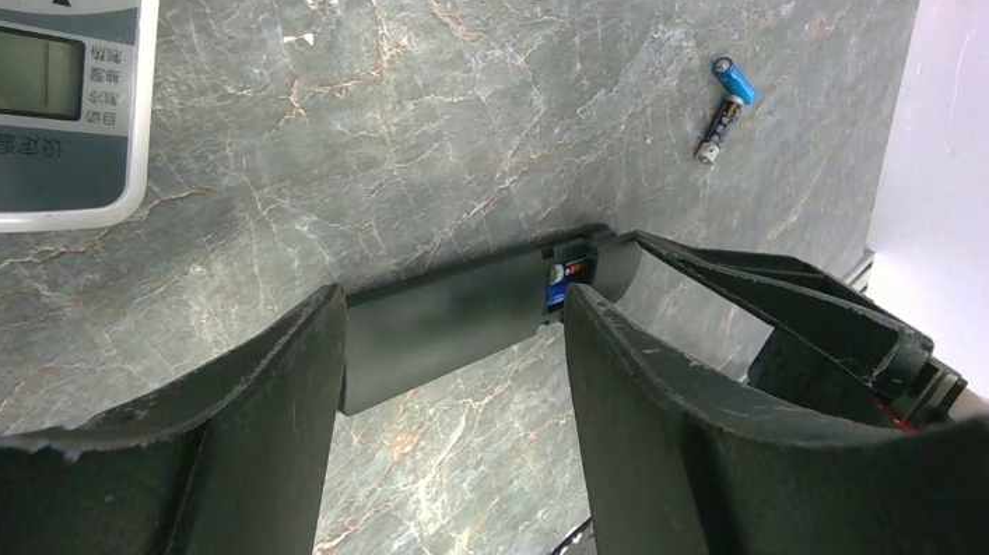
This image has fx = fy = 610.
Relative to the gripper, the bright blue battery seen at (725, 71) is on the right.
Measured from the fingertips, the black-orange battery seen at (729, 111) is 25 cm away.
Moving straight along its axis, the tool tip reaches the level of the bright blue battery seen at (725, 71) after 18 cm.
